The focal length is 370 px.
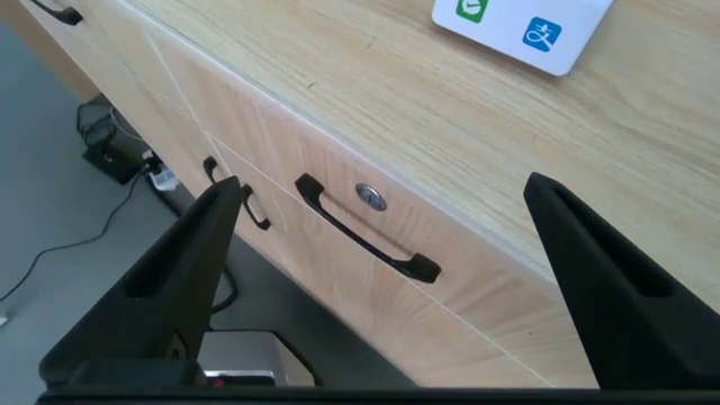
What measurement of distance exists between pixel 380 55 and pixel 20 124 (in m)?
1.648

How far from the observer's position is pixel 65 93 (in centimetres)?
138.5

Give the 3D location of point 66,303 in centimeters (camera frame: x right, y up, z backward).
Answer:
(-86.2, -30.4, -109.0)

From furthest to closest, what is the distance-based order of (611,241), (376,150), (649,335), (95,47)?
(95,47) > (376,150) > (611,241) > (649,335)

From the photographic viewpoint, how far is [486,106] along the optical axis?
0.758 ft

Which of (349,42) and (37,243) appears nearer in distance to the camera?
(349,42)

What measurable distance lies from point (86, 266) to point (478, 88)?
1.311 meters

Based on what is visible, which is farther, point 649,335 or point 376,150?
point 376,150

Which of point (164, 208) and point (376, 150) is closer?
point (376, 150)

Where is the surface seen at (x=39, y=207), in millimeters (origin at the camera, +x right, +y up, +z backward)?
(-1039, -22, -1203)

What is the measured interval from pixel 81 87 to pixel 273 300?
1050mm

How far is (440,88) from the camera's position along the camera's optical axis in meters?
0.236

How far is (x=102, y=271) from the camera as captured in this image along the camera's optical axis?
3.707 feet

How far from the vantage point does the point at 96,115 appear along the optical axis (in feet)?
4.430

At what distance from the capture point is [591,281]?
8.9cm

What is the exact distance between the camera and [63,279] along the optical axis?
1.117m

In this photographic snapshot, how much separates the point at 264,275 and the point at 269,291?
0.054 meters

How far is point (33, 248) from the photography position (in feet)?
3.776

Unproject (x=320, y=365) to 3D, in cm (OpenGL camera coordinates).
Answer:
(-10.5, -46.0, -103.1)

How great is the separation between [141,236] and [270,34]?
1.141 metres

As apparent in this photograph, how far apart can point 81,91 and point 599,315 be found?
1685 mm

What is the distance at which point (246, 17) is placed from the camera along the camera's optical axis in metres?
0.260

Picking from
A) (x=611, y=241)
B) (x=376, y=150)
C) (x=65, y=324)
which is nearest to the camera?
(x=611, y=241)
